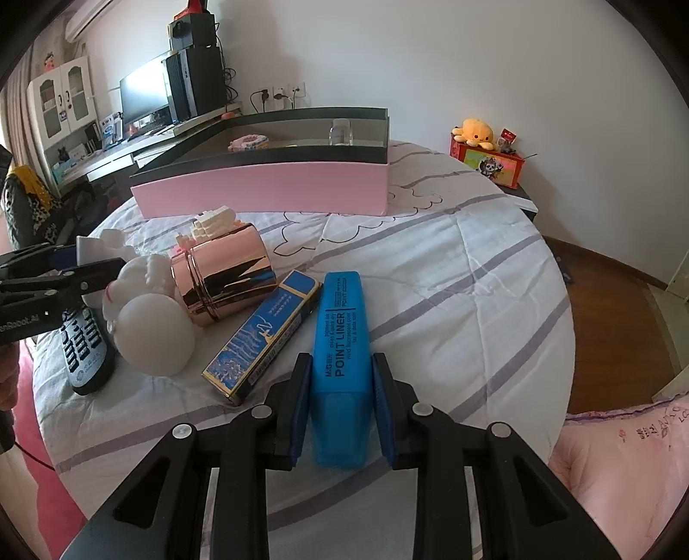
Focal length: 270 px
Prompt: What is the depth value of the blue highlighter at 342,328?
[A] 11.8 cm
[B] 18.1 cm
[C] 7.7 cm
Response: [A] 11.8 cm

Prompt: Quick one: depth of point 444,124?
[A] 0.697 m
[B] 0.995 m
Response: [B] 0.995 m

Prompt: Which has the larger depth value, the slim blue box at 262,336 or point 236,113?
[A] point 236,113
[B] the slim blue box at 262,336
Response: [A] point 236,113

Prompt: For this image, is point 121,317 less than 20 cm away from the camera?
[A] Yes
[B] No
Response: [A] Yes

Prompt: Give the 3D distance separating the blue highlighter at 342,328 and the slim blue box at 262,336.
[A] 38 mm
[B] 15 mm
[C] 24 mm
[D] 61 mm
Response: [A] 38 mm

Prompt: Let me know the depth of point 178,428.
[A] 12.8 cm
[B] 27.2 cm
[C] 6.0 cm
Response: [C] 6.0 cm

